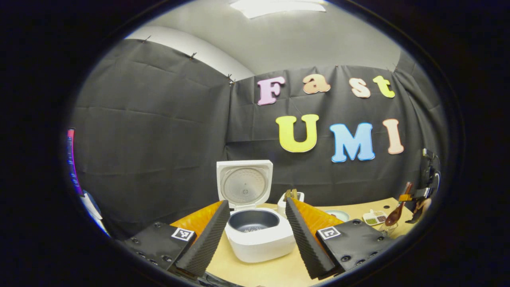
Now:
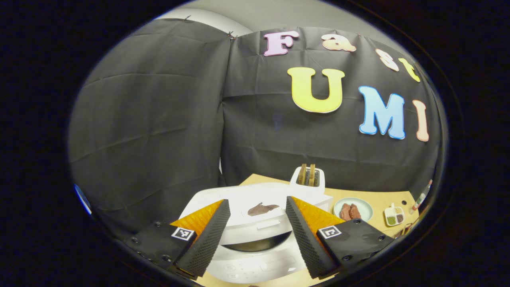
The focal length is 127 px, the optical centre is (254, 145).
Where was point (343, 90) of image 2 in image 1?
[318, 131]
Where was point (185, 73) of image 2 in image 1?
[197, 120]
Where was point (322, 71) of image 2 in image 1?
[302, 117]
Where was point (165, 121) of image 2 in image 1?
[183, 159]
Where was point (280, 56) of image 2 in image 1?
[270, 105]
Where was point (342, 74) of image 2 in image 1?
[317, 117]
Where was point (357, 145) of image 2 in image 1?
[331, 171]
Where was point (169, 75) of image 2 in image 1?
[186, 122]
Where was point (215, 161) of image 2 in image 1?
hidden
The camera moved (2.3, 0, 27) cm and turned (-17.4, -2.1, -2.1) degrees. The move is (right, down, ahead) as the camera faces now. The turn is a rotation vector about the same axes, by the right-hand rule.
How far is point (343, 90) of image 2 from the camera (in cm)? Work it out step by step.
Same point in image 1: (318, 131)
Lens distortion: too large to triangulate
Estimated depth: about 53.1 cm
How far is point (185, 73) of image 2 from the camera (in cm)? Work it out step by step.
Same point in image 1: (197, 120)
Lens distortion: too large to triangulate
Estimated depth: about 64.7 cm
